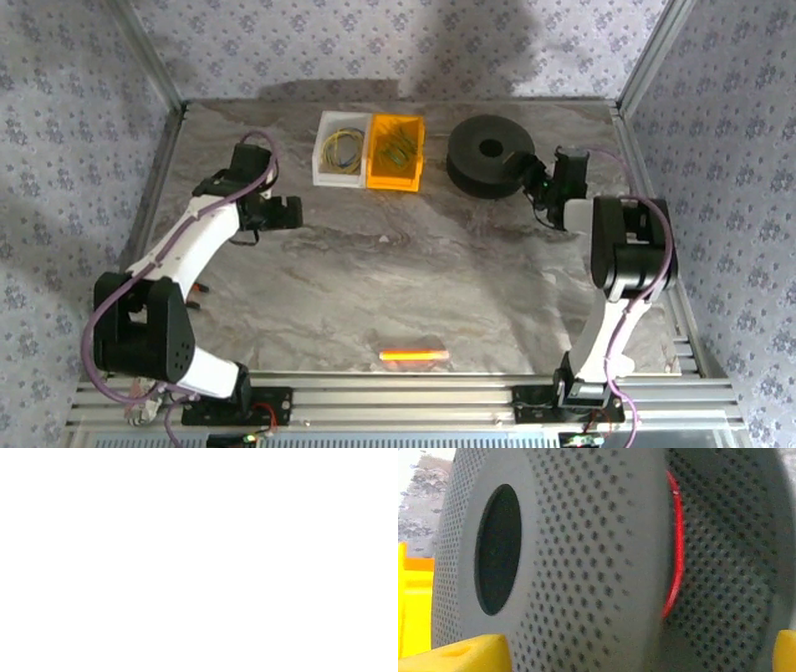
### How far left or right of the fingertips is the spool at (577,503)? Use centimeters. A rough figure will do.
left 2

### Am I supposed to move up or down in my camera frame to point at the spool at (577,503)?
up

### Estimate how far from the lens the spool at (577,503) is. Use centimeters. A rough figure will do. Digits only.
9

